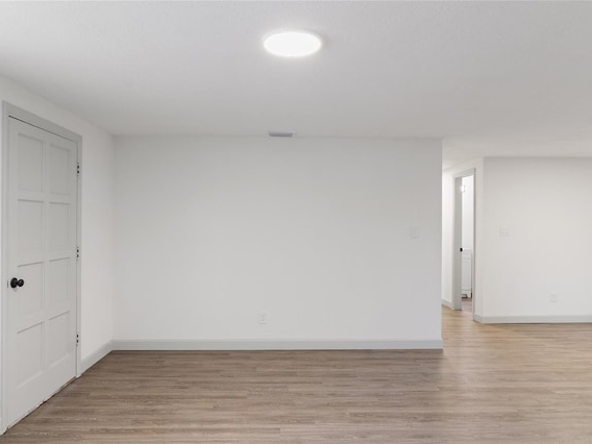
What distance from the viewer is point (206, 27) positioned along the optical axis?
200 cm

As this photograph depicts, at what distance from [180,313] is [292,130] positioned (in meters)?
2.35

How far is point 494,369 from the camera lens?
4003 mm

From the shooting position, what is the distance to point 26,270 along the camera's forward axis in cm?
296

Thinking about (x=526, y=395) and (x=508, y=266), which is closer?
(x=526, y=395)

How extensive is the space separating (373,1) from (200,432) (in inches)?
108

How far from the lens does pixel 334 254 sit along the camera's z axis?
4.71 meters

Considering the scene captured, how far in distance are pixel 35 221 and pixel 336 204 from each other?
9.55ft

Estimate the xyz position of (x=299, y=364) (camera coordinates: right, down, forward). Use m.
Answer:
(0.04, 1.43, 4.16)

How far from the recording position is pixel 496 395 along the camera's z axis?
3.38 m

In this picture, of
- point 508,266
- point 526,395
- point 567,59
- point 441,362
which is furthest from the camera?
point 508,266

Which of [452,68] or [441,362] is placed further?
[441,362]

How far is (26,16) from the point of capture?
1892mm

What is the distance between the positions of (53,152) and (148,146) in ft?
4.49

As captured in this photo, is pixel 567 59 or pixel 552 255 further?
pixel 552 255

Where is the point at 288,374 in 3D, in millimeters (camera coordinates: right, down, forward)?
(-72, 1425, 3856)

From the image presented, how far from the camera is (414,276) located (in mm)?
4731

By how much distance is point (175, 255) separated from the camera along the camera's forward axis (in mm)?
4633

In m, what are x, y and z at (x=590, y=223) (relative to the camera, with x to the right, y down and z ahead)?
(4.31, 0.02, 6.03)

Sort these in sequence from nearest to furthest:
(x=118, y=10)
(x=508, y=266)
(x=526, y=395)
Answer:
(x=118, y=10), (x=526, y=395), (x=508, y=266)

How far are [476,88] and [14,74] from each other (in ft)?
10.1

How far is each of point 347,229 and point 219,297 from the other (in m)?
1.64

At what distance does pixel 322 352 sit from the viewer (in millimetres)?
4554
